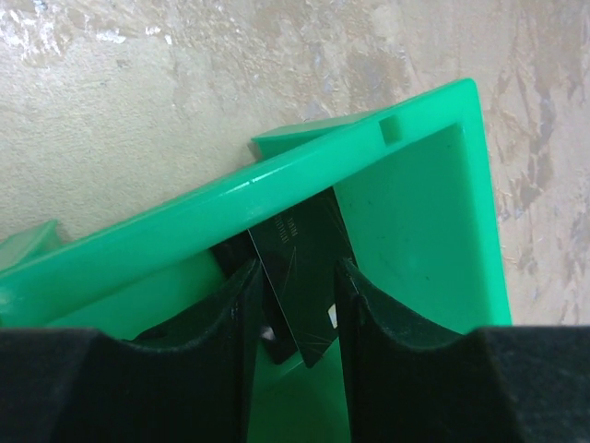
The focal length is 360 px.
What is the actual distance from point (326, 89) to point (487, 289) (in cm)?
11.0

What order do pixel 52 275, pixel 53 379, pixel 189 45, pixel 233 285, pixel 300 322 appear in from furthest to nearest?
pixel 300 322
pixel 189 45
pixel 233 285
pixel 52 275
pixel 53 379

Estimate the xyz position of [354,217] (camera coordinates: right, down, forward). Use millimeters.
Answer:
(24, -4, 161)

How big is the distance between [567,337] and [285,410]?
0.148 m

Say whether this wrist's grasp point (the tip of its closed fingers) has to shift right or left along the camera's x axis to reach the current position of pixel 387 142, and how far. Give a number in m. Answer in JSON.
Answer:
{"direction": "right", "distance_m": 0.022}

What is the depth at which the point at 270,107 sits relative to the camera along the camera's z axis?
15.6cm

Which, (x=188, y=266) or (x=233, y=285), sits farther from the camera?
(x=188, y=266)

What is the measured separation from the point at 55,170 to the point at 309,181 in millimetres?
95

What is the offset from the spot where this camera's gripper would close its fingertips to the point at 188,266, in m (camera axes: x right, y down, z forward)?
(-0.044, 0.000, -0.005)

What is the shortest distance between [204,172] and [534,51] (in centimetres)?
24.2

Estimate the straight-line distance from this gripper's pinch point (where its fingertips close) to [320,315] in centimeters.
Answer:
3.2

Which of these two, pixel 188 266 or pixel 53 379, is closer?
pixel 53 379

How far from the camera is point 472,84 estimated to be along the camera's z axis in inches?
3.95

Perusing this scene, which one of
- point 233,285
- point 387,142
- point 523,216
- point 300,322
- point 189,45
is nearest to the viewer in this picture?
point 387,142

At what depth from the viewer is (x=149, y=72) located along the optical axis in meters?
0.131

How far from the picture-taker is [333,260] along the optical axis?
16.6cm

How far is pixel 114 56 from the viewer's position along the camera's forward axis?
12.5 centimetres

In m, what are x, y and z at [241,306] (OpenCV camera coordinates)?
(-0.016, 0.021, 0.096)

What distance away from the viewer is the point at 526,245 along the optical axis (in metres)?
0.272

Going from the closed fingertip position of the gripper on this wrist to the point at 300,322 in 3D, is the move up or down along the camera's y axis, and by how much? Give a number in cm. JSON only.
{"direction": "down", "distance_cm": 2.7}

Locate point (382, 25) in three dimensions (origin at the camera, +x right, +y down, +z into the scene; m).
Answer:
(0.041, -0.101, 0.180)

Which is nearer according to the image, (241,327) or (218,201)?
(218,201)

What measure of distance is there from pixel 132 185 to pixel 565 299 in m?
0.355

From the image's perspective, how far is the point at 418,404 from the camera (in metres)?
0.053

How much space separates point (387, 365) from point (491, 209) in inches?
3.09

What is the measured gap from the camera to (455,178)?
0.364ft

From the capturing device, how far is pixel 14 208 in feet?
0.385
